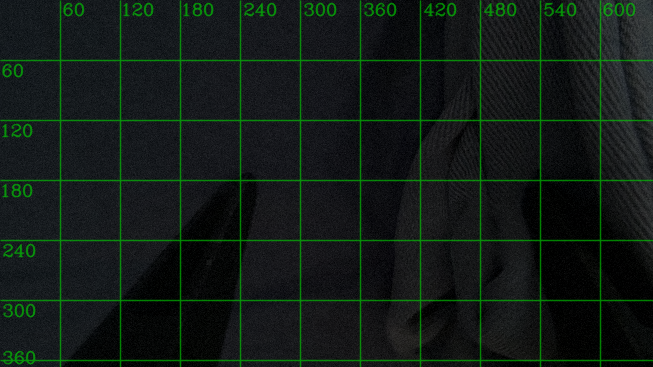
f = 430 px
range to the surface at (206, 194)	13.5 cm
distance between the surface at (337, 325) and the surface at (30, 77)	11.6 cm
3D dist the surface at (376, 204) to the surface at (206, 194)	5.5 cm
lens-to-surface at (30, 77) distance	12.1 cm
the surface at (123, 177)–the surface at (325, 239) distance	6.3 cm
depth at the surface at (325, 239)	14.3 cm
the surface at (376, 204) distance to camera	14.7 cm
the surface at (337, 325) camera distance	14.8 cm
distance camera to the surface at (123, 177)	13.0 cm
